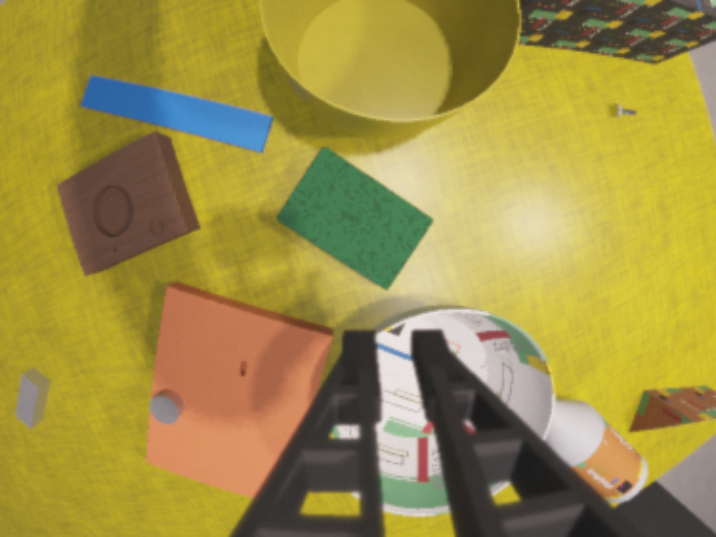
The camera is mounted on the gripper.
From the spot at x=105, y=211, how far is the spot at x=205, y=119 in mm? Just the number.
121
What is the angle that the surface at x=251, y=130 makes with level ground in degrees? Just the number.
0
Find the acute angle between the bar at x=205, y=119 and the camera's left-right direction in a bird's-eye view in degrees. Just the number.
17
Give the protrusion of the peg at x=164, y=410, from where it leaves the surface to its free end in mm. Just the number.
15
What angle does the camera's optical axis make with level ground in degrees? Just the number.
81
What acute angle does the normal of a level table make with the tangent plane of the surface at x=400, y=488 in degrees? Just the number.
13
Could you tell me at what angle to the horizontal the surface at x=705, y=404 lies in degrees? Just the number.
90
